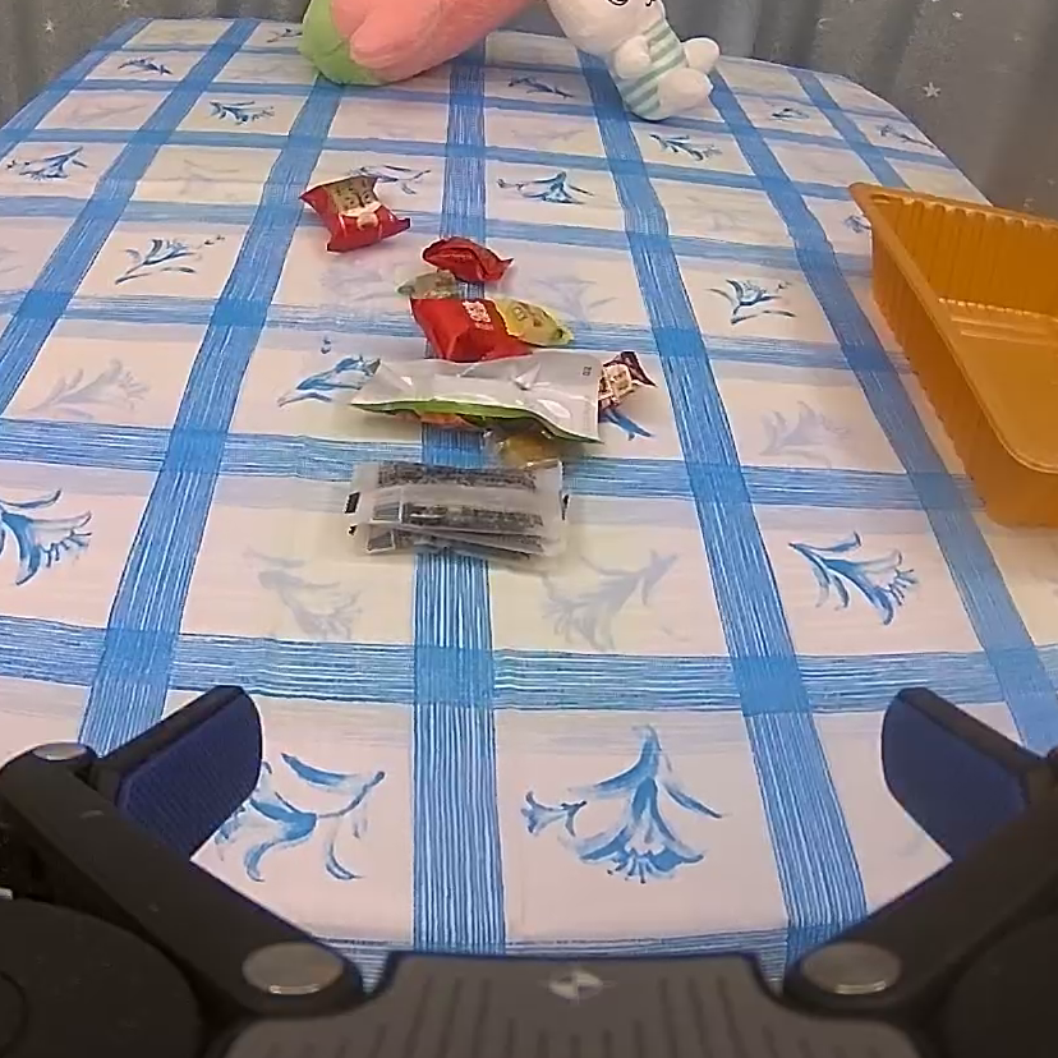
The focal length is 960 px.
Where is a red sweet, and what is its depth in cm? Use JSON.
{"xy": [468, 260], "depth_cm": 52.2}
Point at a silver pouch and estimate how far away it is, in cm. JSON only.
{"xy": [484, 394], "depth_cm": 42.2}
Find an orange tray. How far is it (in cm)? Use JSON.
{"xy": [1047, 257], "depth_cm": 59.2}
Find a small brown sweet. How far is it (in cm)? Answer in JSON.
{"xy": [628, 378], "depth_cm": 44.9}
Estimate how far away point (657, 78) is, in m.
0.716
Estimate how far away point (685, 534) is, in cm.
40.5
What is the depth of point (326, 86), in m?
0.728
